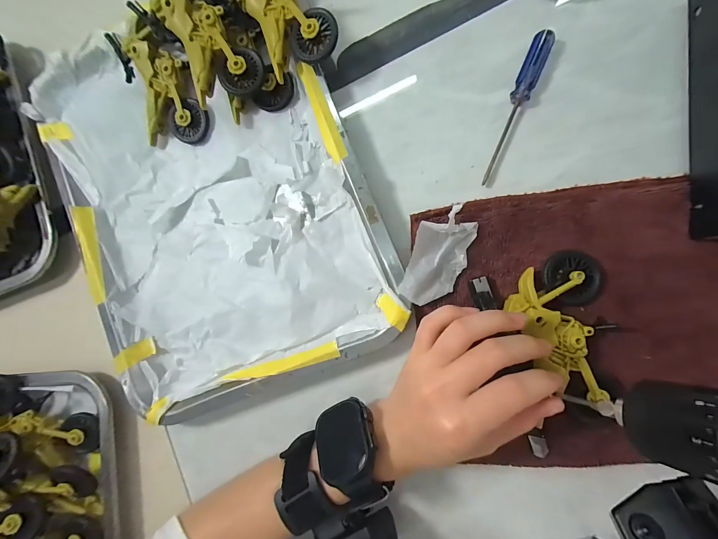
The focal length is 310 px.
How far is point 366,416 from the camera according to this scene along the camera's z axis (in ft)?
0.694

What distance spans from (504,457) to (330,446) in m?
0.128

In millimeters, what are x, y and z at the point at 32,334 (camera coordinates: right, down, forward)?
(-373, 74, 349)

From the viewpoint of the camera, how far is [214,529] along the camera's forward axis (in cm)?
22.0

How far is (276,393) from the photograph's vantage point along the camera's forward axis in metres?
0.253

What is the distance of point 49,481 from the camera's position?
26.6cm

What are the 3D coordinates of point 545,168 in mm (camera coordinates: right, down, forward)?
(145, -78, 237)

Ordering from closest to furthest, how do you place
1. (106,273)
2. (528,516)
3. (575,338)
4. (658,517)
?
(658,517)
(575,338)
(528,516)
(106,273)

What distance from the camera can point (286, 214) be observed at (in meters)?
0.263

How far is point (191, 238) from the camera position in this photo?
28.2cm

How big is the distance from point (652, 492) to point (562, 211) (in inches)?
6.57

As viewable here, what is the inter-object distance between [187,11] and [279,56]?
0.079 m

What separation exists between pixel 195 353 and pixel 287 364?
92mm

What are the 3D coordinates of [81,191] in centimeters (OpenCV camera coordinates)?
(-26.1, -7.3, 28.8)

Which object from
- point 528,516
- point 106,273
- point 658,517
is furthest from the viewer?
point 106,273

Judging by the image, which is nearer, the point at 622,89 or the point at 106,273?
the point at 622,89

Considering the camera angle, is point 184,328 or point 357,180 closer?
point 357,180

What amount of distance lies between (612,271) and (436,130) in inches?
6.66

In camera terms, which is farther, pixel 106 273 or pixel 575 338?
pixel 106 273

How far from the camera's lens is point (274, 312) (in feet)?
0.859

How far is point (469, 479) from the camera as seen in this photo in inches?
9.51

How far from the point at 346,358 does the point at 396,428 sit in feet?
0.198

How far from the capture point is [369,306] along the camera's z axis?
249 mm
